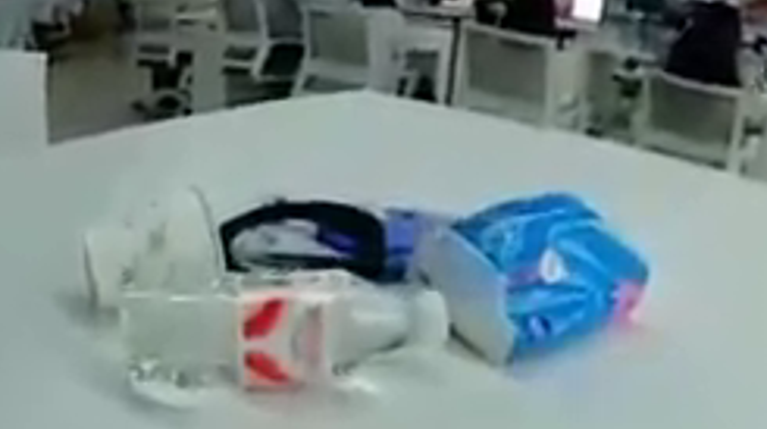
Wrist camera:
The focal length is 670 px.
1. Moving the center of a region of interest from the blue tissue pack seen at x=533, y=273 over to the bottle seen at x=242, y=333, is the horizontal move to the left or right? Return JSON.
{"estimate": "left"}
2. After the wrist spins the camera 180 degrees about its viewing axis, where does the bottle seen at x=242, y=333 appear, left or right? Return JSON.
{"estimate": "right"}
